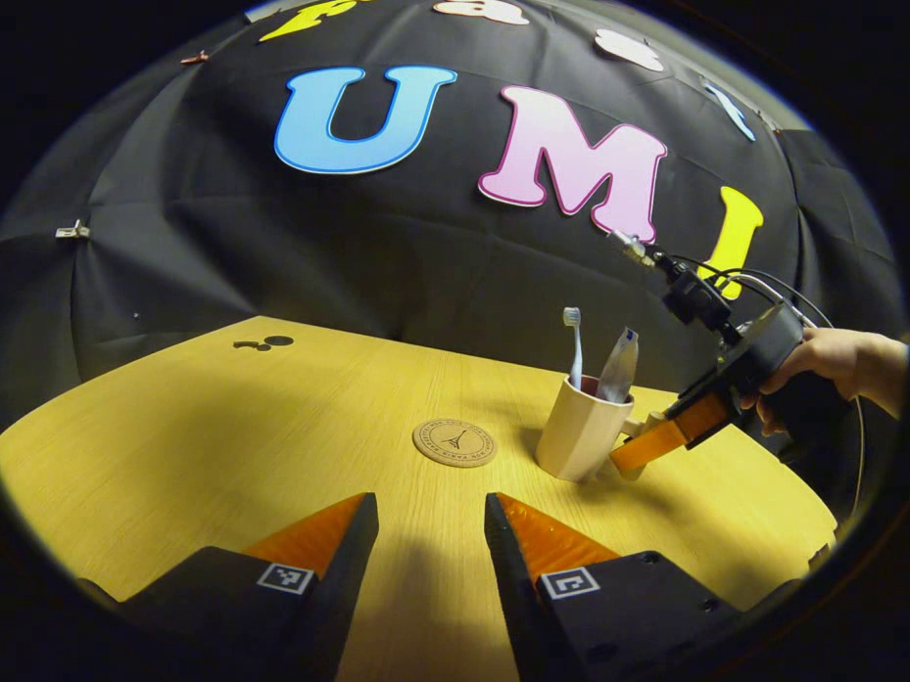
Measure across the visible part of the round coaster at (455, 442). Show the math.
True size ≈ 9.0 cm
Edge pixels: (412, 432), (496, 453)
Size in pixels = √((496 − 412)² + (453 − 432)²) = 87 px
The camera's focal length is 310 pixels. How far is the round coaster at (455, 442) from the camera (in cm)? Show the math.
Depth = focal length × true size / size in pixels = 310 × 9.0 / 87 = 32.1 cm
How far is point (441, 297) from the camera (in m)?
0.556
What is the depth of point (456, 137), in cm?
39.7
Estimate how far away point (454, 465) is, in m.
0.276
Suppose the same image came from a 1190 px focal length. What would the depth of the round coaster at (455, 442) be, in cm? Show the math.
Depth = focal length × true size / size in pixels = 1190 × 9.0 / 87 = 123.1 cm
